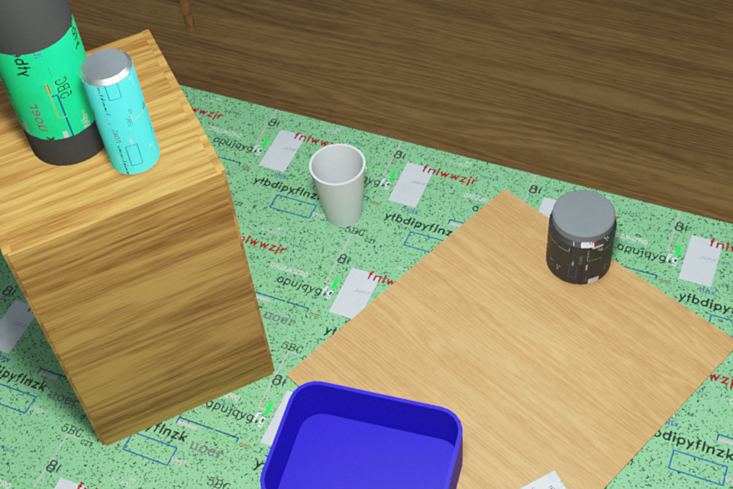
the jar at [581, 237] camera distance	1.44 metres
the cup at [339, 170] depth	1.61 metres
the can at [120, 111] distance from the spot at pixel [258, 208]	0.57 metres
more remote of the can at [120, 111] and the spot at pixel [398, 410]	The spot at pixel [398, 410]
